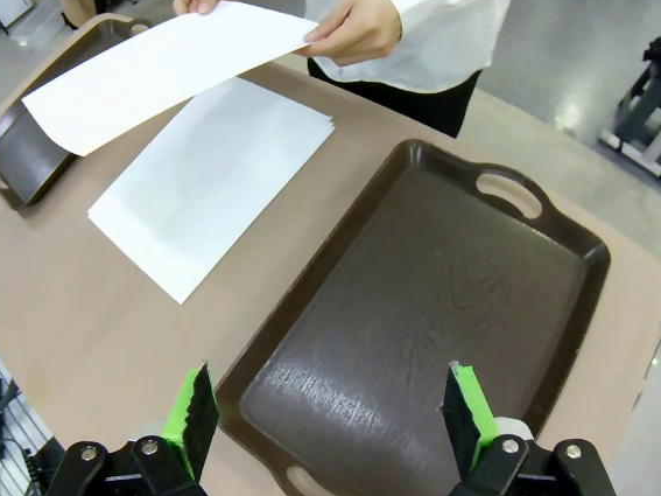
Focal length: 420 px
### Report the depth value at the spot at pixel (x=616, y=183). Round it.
Somewhere near 50 inches.

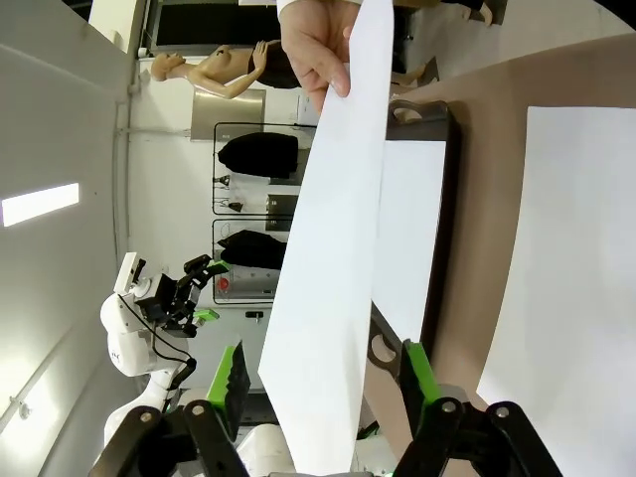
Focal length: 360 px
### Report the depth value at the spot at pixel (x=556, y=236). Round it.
Somewhere near 8 inches.

